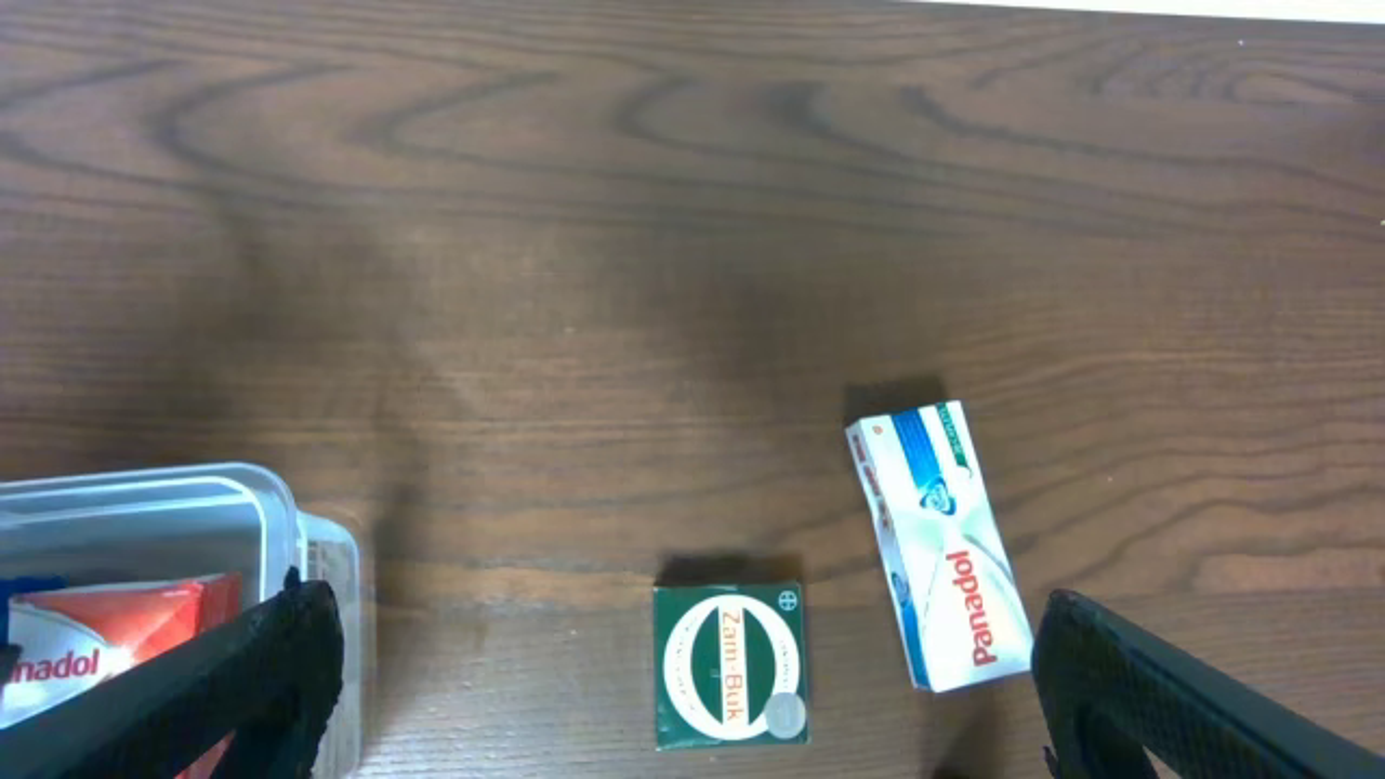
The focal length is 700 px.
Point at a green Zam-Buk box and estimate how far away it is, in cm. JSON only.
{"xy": [728, 628], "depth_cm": 29.0}
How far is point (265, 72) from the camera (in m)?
0.369
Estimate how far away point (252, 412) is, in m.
0.321
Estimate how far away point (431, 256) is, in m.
0.350
